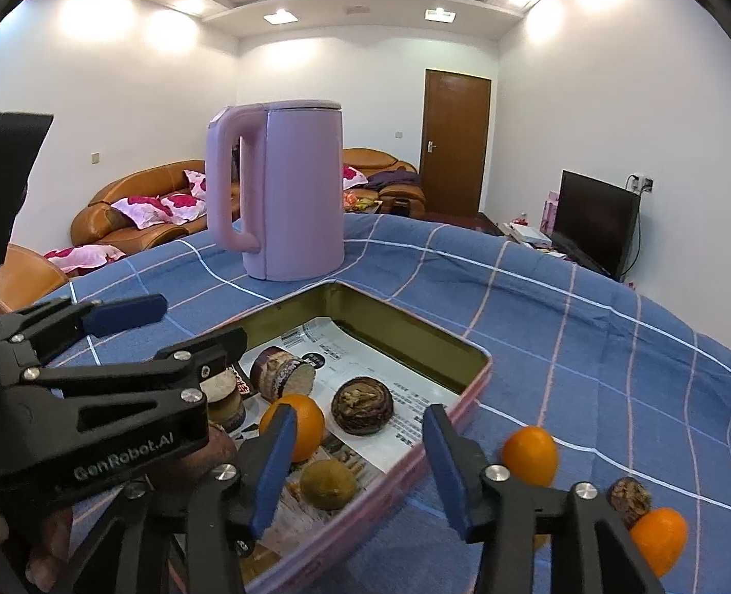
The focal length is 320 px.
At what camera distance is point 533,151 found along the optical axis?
7.942 feet

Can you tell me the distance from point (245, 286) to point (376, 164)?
11.765 feet

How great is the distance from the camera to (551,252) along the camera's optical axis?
5.438 ft

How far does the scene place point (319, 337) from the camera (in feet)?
0.853

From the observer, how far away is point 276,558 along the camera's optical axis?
0.342ft

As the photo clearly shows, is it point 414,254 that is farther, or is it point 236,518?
point 414,254

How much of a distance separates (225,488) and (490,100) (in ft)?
15.097

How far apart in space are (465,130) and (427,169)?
0.782 metres

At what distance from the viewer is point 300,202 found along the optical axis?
336 mm

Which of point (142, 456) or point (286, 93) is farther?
point (286, 93)

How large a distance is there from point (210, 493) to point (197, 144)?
407.9 centimetres

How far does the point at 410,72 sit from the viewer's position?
3.337 meters

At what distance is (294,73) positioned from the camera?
3430 mm

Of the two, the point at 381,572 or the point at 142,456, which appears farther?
the point at 381,572

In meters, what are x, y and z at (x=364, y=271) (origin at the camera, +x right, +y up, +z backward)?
(-0.001, 0.032, -0.393)

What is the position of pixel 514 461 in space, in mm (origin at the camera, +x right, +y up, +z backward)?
(84, -89, -143)

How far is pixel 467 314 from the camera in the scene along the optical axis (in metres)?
0.311

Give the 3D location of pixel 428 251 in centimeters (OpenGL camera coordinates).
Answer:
(7.6, 5.6, -37.5)

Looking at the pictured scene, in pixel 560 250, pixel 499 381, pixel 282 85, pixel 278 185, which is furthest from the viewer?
pixel 282 85

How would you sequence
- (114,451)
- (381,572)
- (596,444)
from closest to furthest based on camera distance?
(114,451) < (381,572) < (596,444)

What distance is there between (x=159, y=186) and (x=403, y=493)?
2.972m

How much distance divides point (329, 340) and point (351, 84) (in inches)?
169.52

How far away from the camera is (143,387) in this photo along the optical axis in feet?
0.261
